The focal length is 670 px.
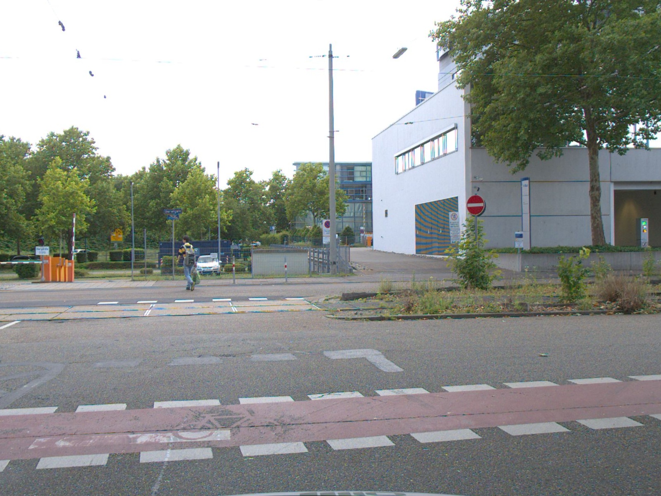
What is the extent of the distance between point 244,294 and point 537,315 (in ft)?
31.6

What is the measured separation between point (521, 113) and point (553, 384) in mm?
22874

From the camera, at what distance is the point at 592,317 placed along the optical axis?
1302cm

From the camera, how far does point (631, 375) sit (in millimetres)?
7403

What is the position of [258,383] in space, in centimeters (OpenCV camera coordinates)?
(-78, 140, 721)

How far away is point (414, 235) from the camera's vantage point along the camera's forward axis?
1879 inches

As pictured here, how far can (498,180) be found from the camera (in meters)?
37.7

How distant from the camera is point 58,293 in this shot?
2271 cm

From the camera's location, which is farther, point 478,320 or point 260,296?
point 260,296

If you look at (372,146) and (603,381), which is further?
(372,146)

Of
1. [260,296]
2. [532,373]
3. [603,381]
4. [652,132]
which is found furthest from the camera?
[652,132]

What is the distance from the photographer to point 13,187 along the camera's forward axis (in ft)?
226

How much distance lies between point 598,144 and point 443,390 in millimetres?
29418

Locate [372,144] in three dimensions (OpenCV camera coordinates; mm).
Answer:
(3771, -8897, 60413)

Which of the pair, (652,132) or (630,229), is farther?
(630,229)

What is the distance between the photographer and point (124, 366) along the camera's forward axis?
8.34 m

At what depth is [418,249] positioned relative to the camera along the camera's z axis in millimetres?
47011

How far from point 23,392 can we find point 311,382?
118 inches

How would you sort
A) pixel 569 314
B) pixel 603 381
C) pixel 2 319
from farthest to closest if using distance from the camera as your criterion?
pixel 2 319 → pixel 569 314 → pixel 603 381

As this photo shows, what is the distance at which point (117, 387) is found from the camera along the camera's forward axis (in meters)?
7.03

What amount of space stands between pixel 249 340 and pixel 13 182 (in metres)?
66.7

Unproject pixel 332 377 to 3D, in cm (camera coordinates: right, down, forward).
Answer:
(2, 139, 751)

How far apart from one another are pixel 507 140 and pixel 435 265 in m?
7.12
